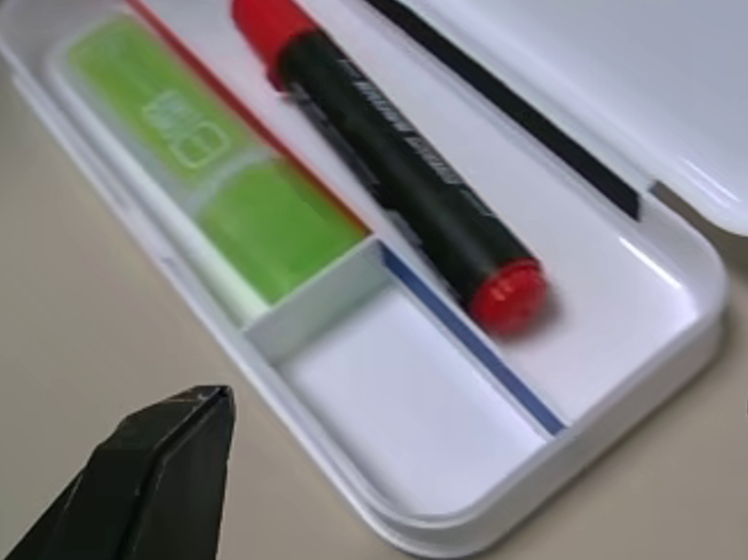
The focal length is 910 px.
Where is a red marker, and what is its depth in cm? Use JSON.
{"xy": [489, 269], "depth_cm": 18.0}
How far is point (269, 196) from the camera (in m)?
0.200
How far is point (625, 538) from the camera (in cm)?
16.8
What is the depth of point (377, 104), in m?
0.208
